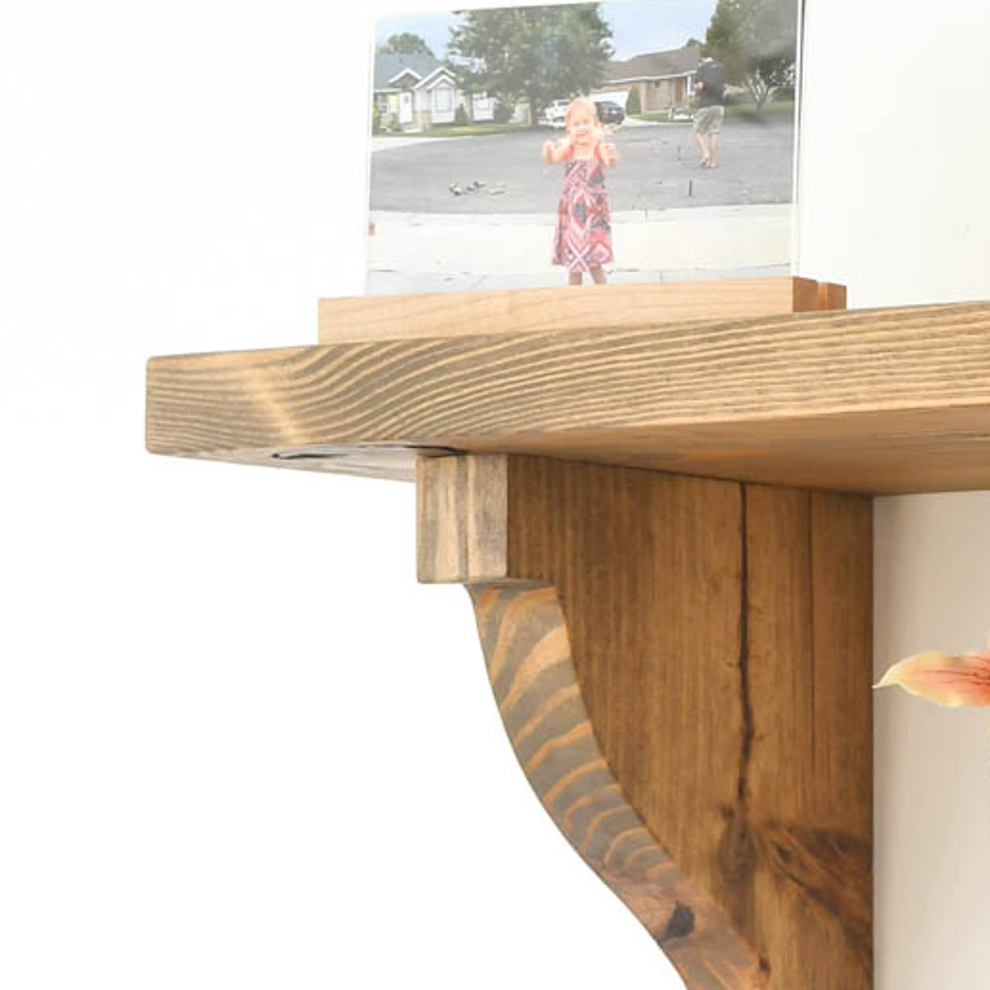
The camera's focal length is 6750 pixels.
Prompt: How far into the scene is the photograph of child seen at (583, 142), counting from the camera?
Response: 206.4 cm

